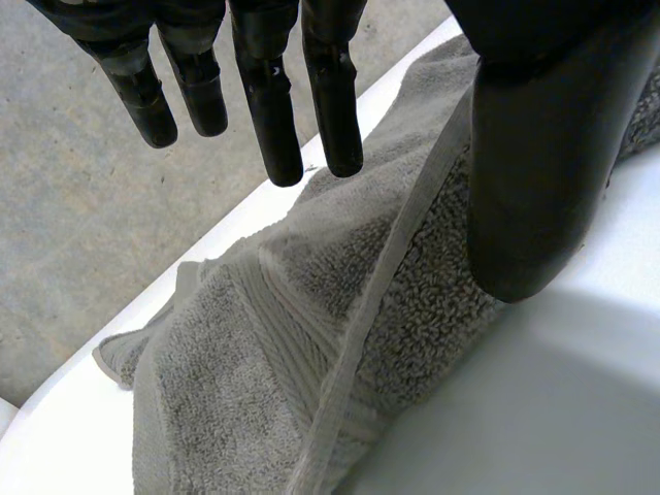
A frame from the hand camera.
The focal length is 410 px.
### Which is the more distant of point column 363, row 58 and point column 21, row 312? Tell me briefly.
Point column 363, row 58 is further.

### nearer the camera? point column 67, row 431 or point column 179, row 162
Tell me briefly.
That would be point column 67, row 431.

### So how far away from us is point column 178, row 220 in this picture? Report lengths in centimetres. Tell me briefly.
60.9 cm from the camera.

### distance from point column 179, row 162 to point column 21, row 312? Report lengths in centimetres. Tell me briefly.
Straight line: 29.9 cm.

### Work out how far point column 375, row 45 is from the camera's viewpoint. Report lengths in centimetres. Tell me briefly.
Its depth is about 68.7 cm.

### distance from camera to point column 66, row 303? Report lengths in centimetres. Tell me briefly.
It's about 56.9 cm away.

